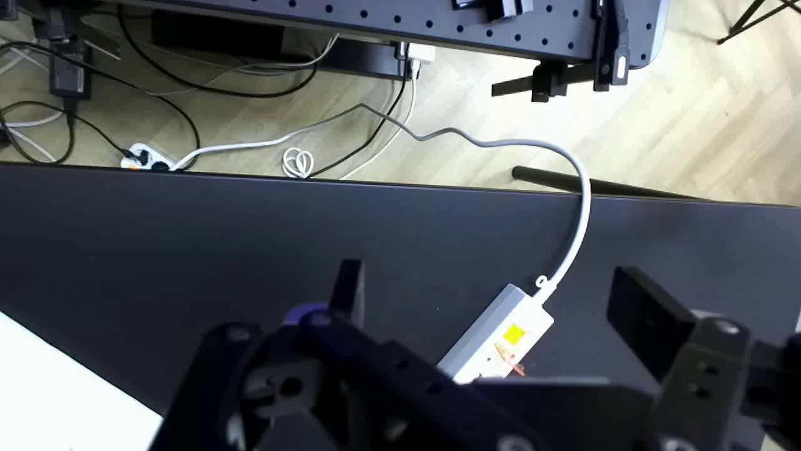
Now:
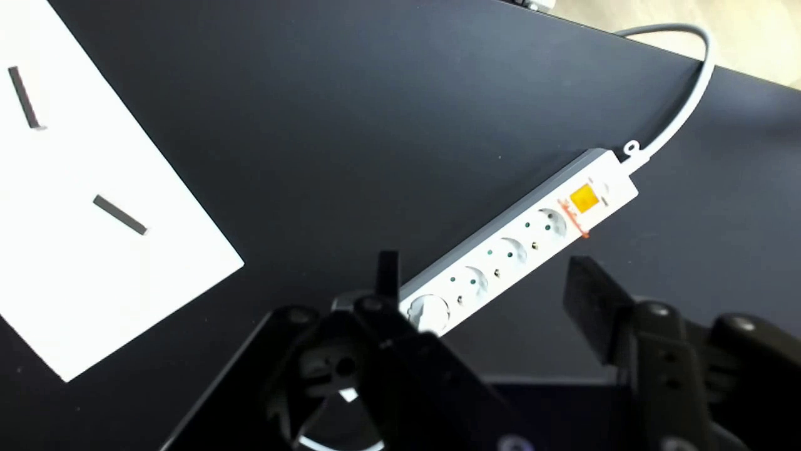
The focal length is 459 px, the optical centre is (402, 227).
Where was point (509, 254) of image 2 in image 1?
hidden
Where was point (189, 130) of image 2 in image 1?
[147, 364]
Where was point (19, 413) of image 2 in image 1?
out of view
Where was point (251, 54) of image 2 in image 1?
[196, 283]
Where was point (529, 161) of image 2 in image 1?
[462, 307]
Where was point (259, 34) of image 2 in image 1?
[200, 265]
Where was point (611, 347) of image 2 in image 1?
on the gripper
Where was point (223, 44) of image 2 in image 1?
[166, 282]
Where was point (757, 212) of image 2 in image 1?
hidden
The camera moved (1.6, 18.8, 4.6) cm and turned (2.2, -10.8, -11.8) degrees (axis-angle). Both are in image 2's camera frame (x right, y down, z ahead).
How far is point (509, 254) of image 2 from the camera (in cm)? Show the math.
Match in image 1: hidden, so can't triangulate
Estimated depth ≈ 42.1 cm
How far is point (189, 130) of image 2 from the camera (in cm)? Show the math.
Match in image 1: (147, 364)
Lens distortion: small
Corrected for the turn = (147, 364) rotated by (-2.2, 10.8, 11.8) degrees = (226, 328)
Shift in y = 328 - 130 = 198 px
Pixels from centre = 328 - 227 = 101 px
Depth = (focal length · move down - pixels from centre · move ahead) / shift = (459 · 18.8 - 101 · 4.6) / 198 = (8629.2 - 464.6) / 198 = 8164.6 / 198 = 41.2 cm
